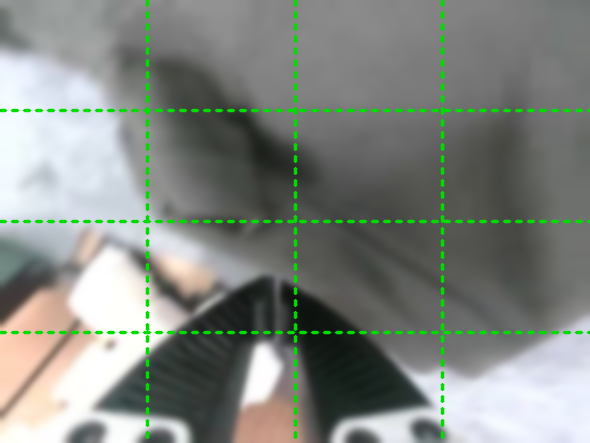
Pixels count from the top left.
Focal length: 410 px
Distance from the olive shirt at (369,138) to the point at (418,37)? Around 1.0 in.
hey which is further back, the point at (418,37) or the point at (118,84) The point at (118,84).
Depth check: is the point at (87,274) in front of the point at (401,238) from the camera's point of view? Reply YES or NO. NO.
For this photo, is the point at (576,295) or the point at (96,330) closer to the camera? The point at (576,295).
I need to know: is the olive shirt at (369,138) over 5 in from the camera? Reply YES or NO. NO.
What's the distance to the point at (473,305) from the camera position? Around 4.6 in.
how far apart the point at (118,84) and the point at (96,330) Around 6.1 in.
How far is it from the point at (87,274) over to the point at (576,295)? Around 7.5 in.
